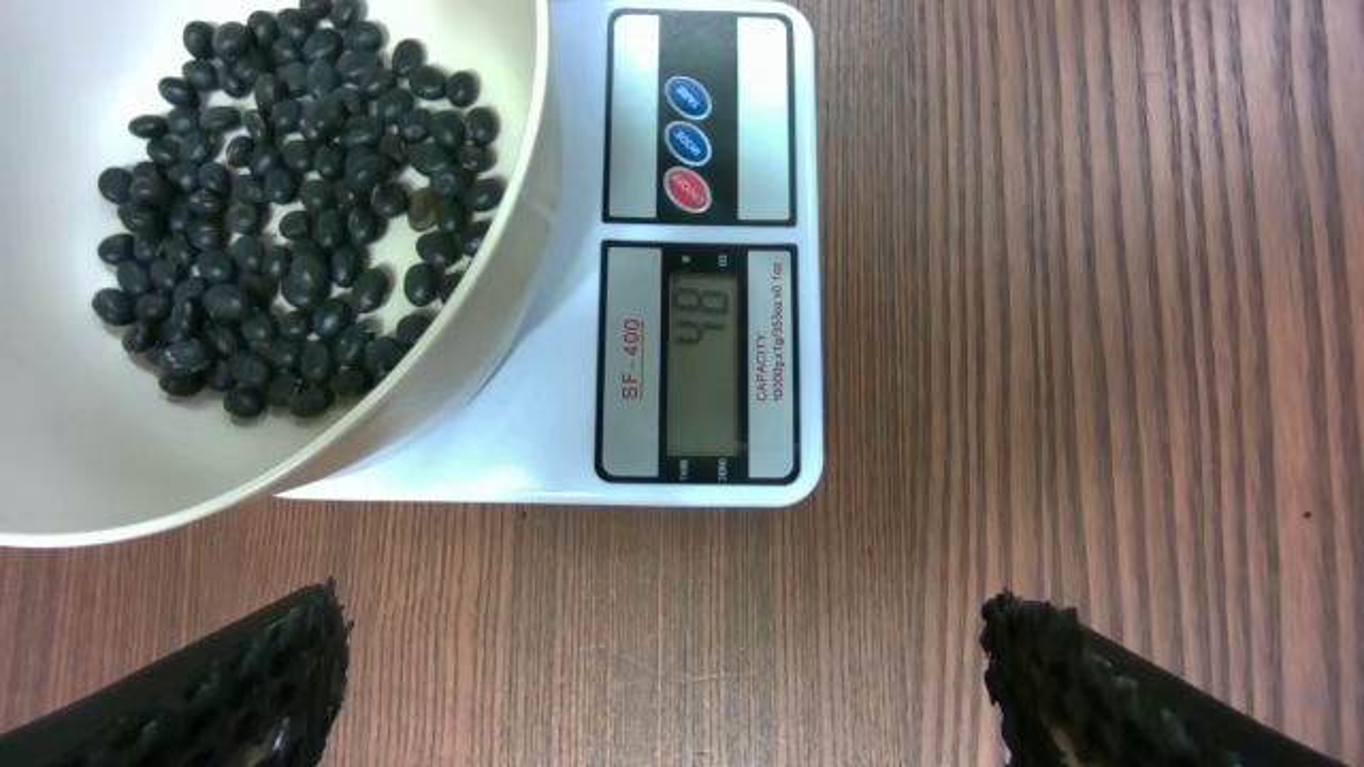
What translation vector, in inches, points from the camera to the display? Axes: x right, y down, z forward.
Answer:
(0.2, -1.0, 7.7)
